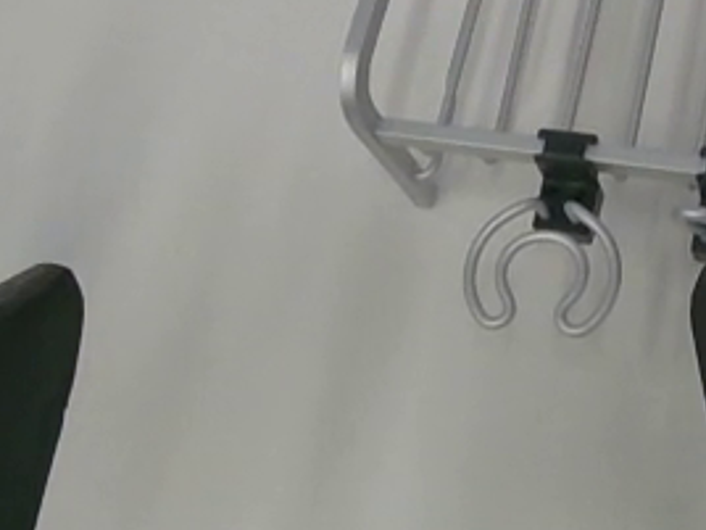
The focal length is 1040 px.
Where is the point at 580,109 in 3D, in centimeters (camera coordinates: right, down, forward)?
(9.2, -6.3, 41.0)

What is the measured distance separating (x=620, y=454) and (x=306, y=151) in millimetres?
186

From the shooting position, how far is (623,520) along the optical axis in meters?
0.357

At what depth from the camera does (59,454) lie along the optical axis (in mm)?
455

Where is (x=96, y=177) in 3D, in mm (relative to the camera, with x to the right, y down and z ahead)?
(-122, -42, 497)

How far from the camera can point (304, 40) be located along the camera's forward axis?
0.475 m

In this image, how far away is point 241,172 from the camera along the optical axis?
46.5 centimetres

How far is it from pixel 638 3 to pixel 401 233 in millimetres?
137

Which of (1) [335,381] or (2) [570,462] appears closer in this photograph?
(2) [570,462]

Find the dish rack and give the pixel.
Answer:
[623,146]

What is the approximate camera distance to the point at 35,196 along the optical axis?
50.9cm

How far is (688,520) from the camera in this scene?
1.142ft

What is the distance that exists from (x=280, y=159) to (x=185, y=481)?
14.0 cm

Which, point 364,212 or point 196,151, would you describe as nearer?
point 364,212

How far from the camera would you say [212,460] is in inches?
16.76

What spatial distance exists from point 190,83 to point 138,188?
5.6 cm

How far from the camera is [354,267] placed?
42.8 cm

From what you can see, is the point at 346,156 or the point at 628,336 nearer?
the point at 628,336
